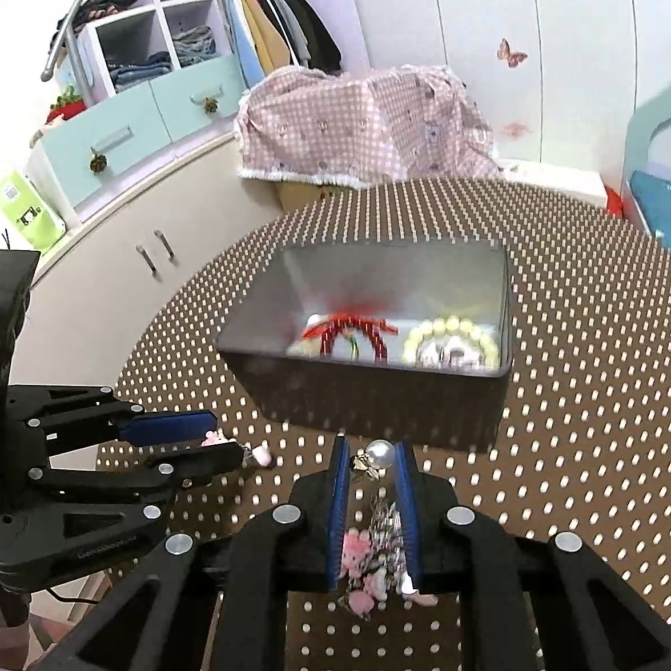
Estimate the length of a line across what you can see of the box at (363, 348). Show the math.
Real span ≈ 11.4 cm
Endpoints: (363, 242), (363, 435)
Span in pixels = 435 − 242 = 193 px
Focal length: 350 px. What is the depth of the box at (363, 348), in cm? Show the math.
Distance = focal length × real span / span in pixels = 350 × 11.4 / 193 = 20.7 cm
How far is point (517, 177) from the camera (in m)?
1.111
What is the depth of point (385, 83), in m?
0.742
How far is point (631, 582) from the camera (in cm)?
10.9
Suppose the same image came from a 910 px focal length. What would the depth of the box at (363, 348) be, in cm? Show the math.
Distance = focal length × real span / span in pixels = 910 × 11.4 / 193 = 53.8 cm
